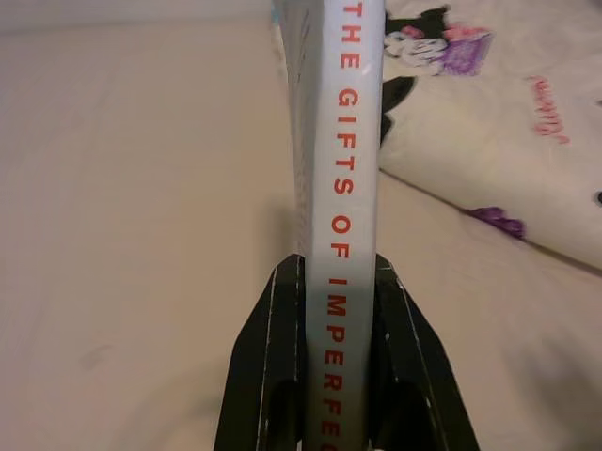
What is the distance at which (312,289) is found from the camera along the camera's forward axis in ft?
0.230

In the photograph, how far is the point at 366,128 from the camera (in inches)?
2.83

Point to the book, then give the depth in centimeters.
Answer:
[344, 178], 7.1 centimeters

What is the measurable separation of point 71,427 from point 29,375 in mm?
67

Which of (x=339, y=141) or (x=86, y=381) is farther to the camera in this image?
(x=86, y=381)

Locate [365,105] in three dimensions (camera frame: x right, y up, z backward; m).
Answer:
(0.011, 0.023, -0.072)

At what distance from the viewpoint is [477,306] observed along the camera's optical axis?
447 mm

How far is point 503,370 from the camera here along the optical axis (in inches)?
15.98

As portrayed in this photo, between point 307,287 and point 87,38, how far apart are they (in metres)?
0.920

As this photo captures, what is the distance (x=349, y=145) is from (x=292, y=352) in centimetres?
3.8

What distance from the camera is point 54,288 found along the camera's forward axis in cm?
40.5

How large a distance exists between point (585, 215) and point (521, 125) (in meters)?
0.138

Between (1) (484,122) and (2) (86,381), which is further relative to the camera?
(1) (484,122)

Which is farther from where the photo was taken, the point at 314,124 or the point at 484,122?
the point at 484,122

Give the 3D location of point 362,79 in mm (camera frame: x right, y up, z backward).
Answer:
(11, 28, -73)

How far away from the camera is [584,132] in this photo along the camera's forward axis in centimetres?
50.2

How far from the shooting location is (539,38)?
2.262 feet

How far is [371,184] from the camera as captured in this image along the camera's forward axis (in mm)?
71
